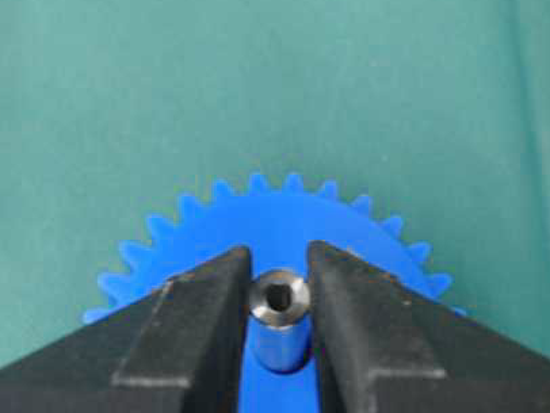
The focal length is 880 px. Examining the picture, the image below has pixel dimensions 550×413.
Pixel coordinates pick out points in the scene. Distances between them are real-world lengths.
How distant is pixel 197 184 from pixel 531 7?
11.2cm

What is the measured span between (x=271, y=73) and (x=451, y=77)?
0.167ft

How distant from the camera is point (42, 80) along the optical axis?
0.242 meters

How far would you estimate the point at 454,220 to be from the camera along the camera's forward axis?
23.6 cm

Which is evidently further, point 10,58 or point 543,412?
point 10,58

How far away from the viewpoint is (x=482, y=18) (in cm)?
25.6

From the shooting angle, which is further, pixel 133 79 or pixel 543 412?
pixel 133 79

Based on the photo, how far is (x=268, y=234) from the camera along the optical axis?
0.651 feet

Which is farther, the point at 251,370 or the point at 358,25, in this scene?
the point at 358,25

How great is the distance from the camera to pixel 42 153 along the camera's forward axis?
0.236 m

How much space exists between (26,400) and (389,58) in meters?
0.186

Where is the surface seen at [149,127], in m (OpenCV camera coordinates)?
(-0.034, -0.021, 0.239)

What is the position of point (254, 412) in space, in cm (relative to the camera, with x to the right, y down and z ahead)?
(-0.4, 4.3, 18.5)

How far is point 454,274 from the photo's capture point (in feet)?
0.761

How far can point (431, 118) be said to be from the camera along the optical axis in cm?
24.5

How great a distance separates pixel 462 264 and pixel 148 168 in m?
0.087

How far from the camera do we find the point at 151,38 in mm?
248
